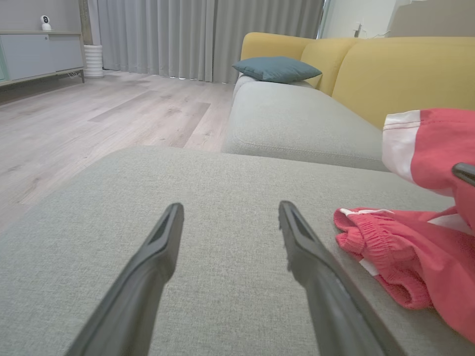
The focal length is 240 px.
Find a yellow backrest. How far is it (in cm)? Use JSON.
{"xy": [406, 73], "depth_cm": 84.0}
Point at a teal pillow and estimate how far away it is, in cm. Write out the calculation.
Location: (279, 69)
Opposite edges: (233, 64), (321, 73)
Span in the image = √((321 − 233)² + (73 − 64)²) = 88 px
Physical span ≈ 64.8 cm
Distance = focal length × physical span / span in the image = 240 × 64.8 / 88 = 176.7 cm
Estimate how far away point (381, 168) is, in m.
0.660
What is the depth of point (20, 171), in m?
1.034
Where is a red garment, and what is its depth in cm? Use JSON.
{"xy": [457, 257], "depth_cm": 19.6}
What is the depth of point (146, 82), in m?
3.015
